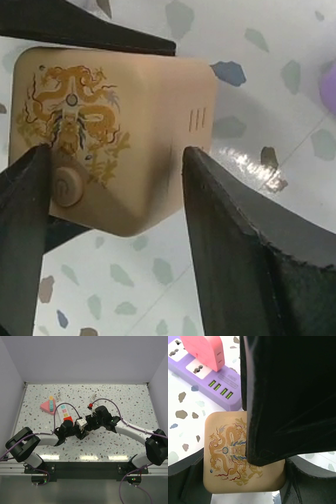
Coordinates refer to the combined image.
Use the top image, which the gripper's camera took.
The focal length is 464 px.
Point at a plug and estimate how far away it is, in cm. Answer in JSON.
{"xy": [125, 119], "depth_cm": 13.7}
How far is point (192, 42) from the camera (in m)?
0.237
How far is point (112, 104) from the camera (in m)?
0.139
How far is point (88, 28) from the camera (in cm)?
15.5
